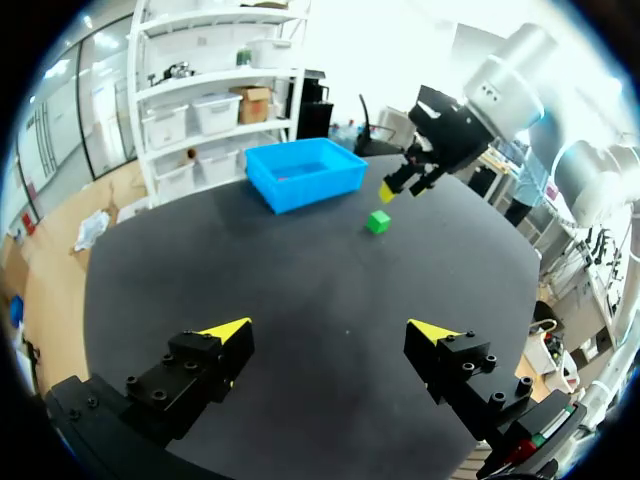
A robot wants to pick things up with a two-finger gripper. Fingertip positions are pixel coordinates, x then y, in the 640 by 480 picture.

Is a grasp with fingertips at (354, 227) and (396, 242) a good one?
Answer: No

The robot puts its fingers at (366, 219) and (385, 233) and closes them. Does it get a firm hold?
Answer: Yes

